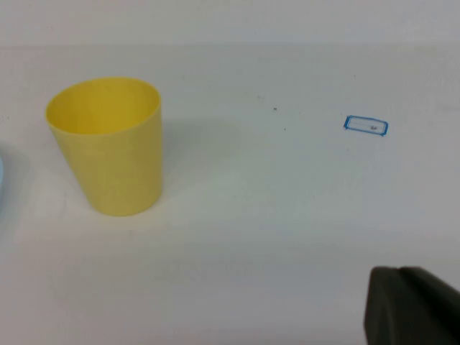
Question: 3.6 inches of clearance, enough for the cup at (108,146)?
1: Yes
2: No
Answer: 1: Yes

Question: how far away is the cup at (108,146) from the camera in this shot
1: 22 inches
2: 5 inches
3: 11 inches
4: 2 inches
Answer: 3: 11 inches

Question: what length is the cup at (108,146)
1: 2 inches
2: 7 inches
3: 4 inches
4: 1 inch
Answer: 3: 4 inches

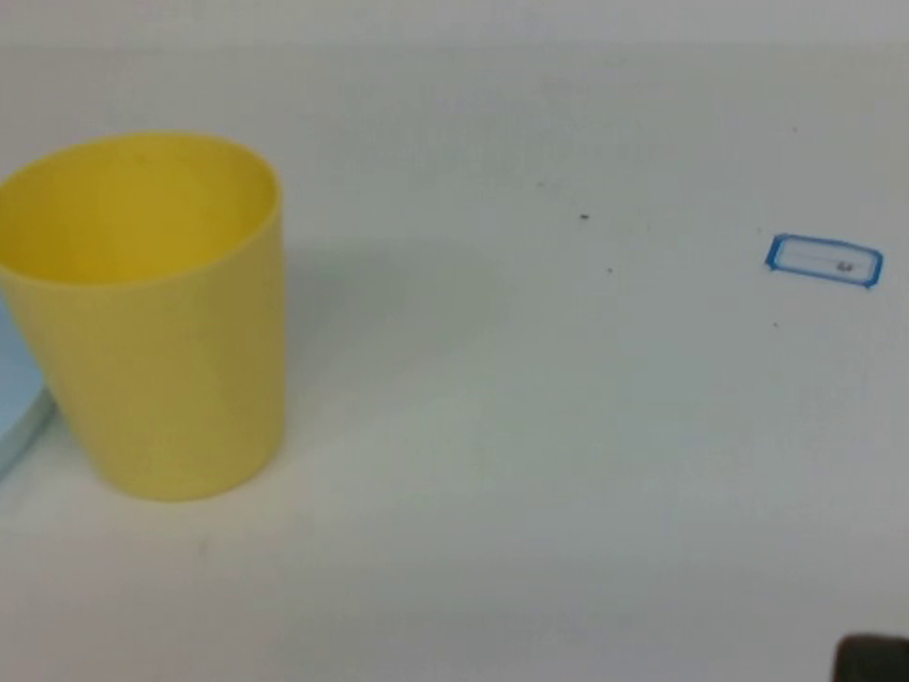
Question: how far away is the cup at (144,323) from the camera in this shot
1: 11 inches
2: 6 inches
3: 19 inches
4: 3 inches
Answer: 1: 11 inches

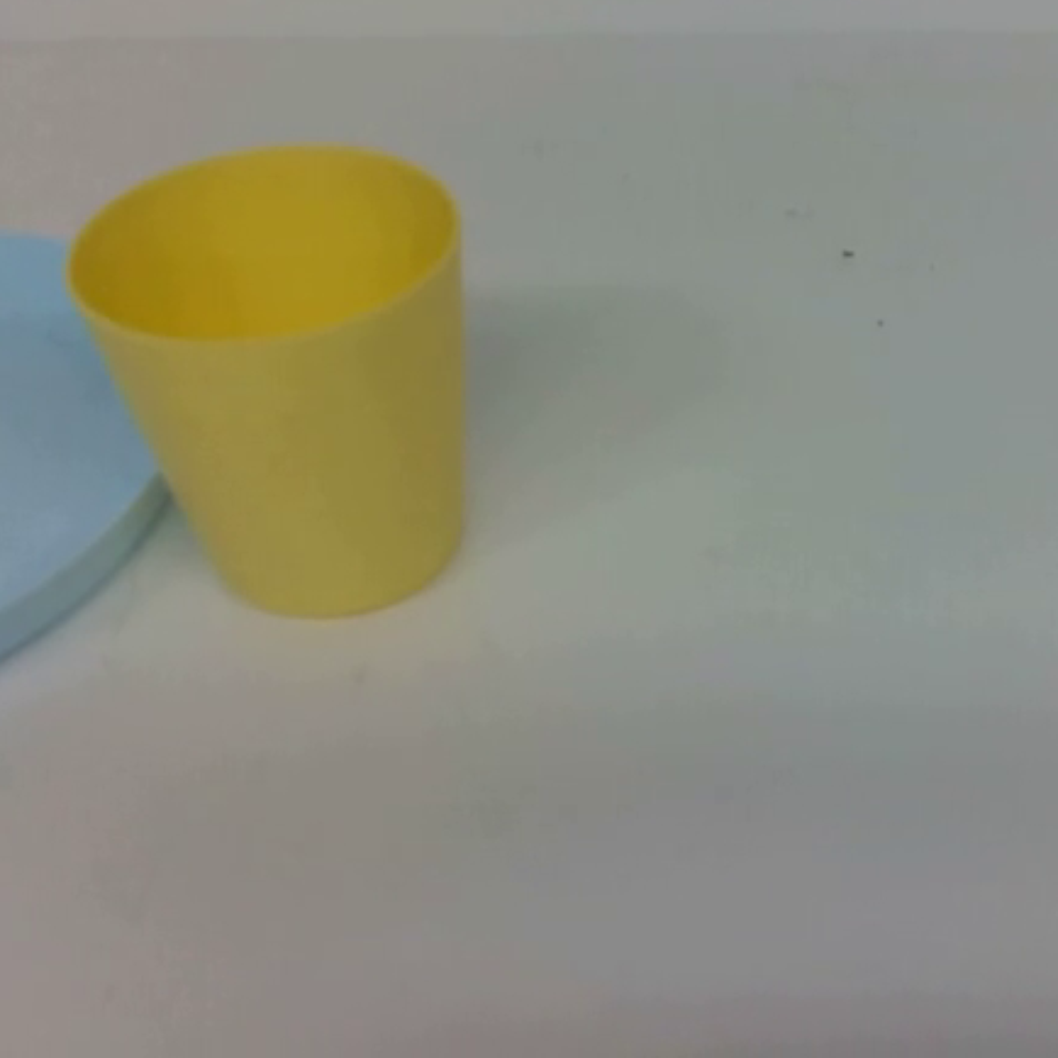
Question: how far away is the cup at (286,379) from the camera in this shot
1: 18 inches
2: 11 inches
3: 4 inches
4: 6 inches
Answer: 2: 11 inches

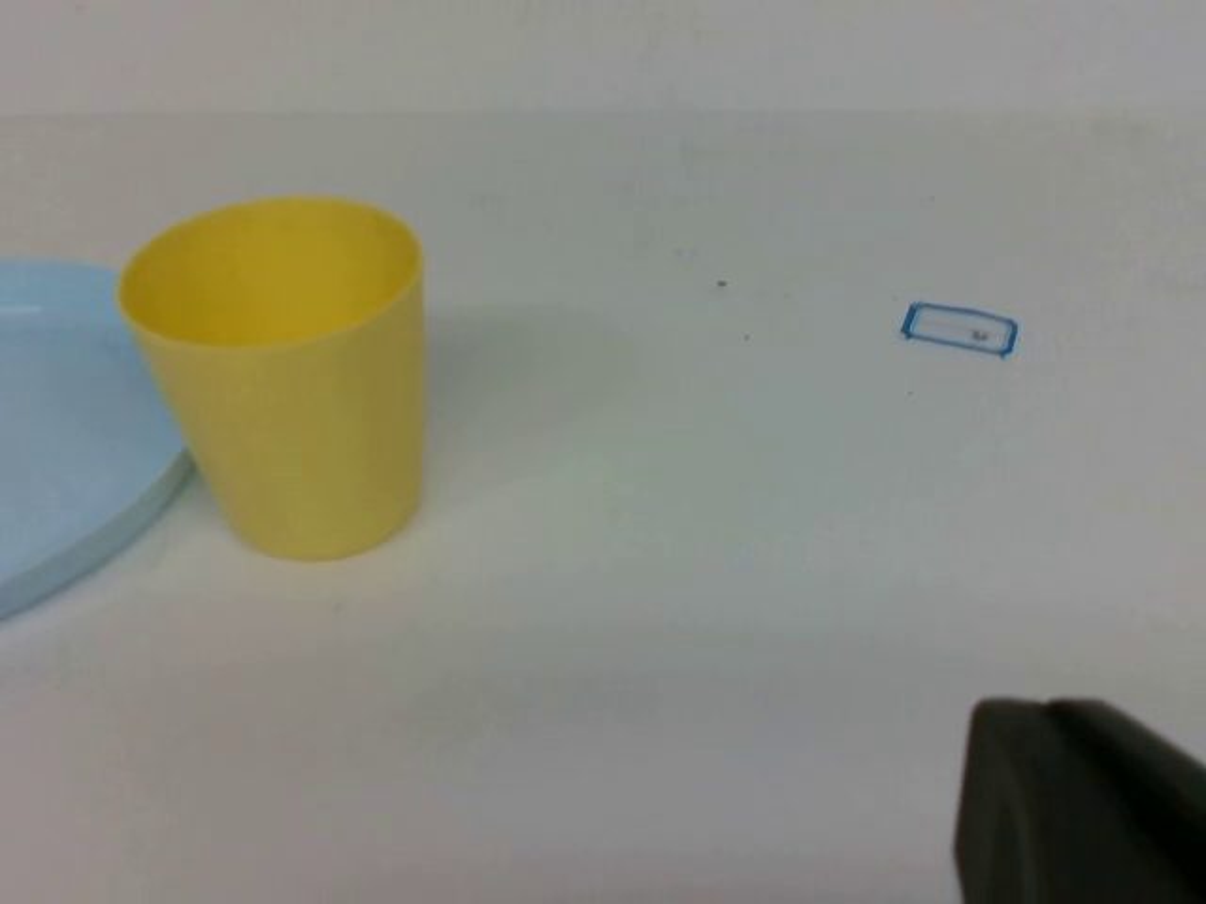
Question: how far away is the cup at (283,377) from the camera in this shot
1: 35 inches
2: 19 inches
3: 11 inches
Answer: 3: 11 inches

